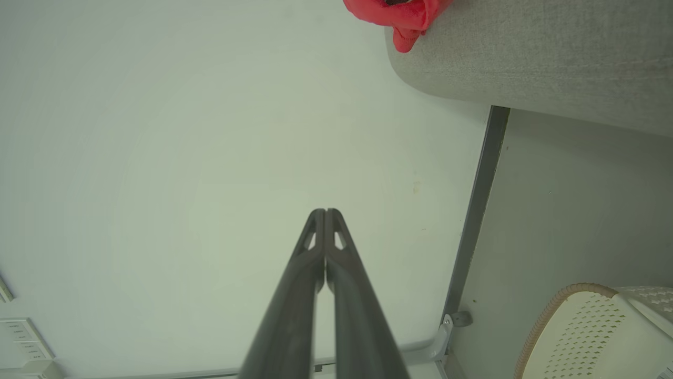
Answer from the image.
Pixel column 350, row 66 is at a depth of 49.2 centimeters.
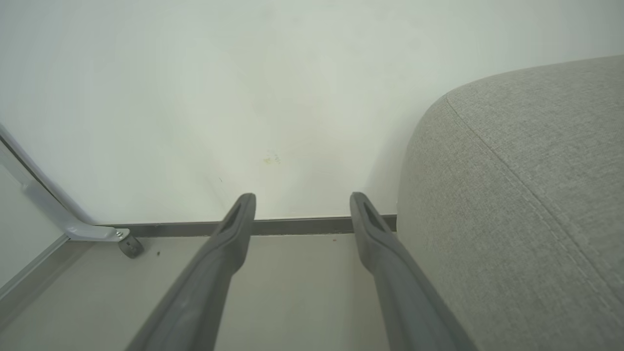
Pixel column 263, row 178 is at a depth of 47.6 centimeters.
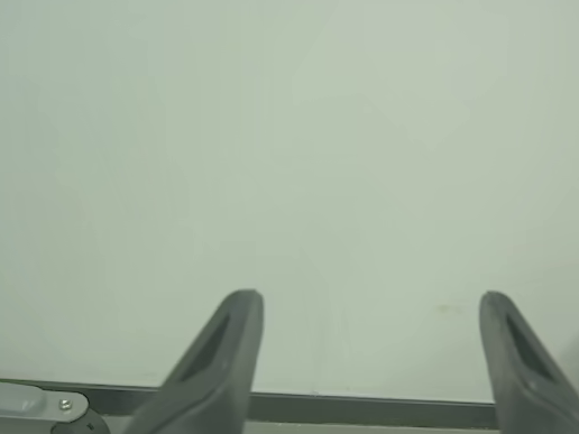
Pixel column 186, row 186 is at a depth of 58.2 centimeters.
